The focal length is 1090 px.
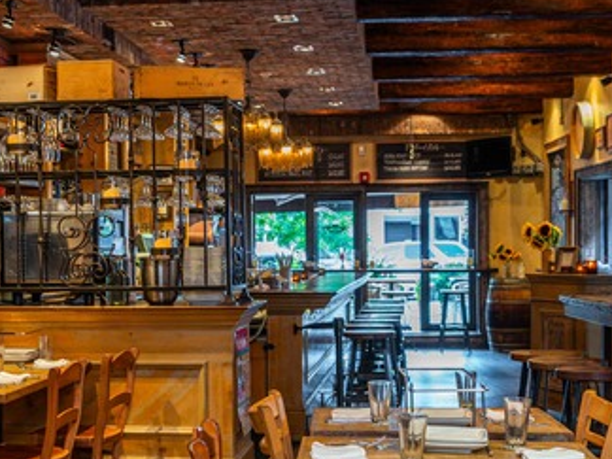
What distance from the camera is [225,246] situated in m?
6.32

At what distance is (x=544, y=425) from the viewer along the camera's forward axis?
3.87 meters

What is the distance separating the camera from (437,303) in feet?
51.7

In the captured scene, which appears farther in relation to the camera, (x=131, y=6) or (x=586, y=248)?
(x=586, y=248)

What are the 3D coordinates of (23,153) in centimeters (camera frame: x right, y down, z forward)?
(-170, -45, 647)

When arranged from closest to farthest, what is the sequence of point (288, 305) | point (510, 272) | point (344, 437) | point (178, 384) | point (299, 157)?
point (344, 437)
point (178, 384)
point (288, 305)
point (299, 157)
point (510, 272)

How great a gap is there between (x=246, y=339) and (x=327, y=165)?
32.0ft

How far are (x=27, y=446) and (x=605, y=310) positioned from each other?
3.24m

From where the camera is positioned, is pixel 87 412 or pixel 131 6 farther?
pixel 131 6

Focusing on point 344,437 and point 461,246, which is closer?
point 344,437

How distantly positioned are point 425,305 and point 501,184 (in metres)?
2.05

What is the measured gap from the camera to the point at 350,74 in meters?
11.0

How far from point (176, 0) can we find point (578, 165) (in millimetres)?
7301

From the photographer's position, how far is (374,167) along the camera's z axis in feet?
52.0

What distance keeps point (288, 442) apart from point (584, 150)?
32.6ft

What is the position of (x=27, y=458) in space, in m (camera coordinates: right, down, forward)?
(-1.30, 1.06, 5.03)

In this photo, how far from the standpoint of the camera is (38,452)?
5.15 m

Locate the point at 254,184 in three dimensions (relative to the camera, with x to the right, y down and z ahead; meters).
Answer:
(-0.76, -0.66, 15.83)

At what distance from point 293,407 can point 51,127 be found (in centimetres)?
256

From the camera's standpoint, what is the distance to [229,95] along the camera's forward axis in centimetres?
669

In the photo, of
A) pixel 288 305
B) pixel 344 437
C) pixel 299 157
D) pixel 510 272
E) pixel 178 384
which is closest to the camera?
pixel 344 437

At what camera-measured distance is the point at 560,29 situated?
10.6 m

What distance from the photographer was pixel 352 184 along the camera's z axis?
15822 mm
